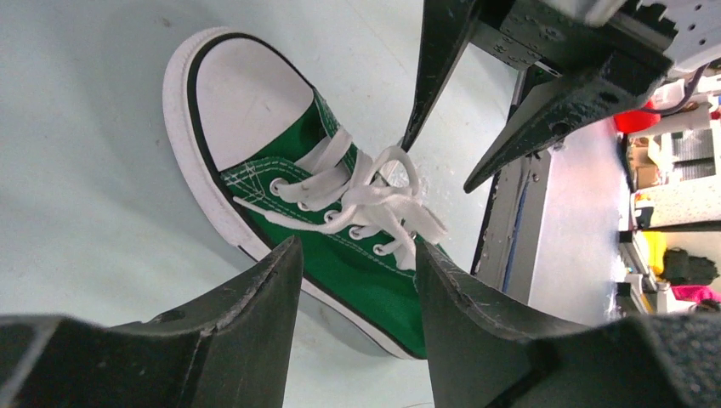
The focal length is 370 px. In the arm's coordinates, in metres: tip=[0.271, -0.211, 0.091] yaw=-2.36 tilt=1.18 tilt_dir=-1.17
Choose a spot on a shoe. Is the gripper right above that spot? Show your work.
Shoe: at (284, 180)
Where the gripper would land: (259, 251)
Gap right in the image ≈ -0.008 m, after correcting for the viewing angle (in raw pixels, the point is right of the landing spot)
Gap up in the image ≈ 0.035 m
Image right, in the arm's axes = (cos(yaw), sin(yaw)) = (cos(-2.36), sin(-2.36)) = (-0.710, -0.704)
Image up, in the arm's axes = (-sin(yaw), cos(yaw)) = (0.704, -0.710)
Move = gap right · image right + gap up · image up = -0.008 · (-0.710, -0.704) + 0.035 · (0.704, -0.710) = (0.030, -0.019) m
New position = tip + move = (0.271, -0.211) + (0.030, -0.019) = (0.301, -0.230) m
Distance to move = √(0.030² + (-0.019)²) = 0.036 m
Lined up (within 0.02 m)? 0.036 ≥ 0.02, so no
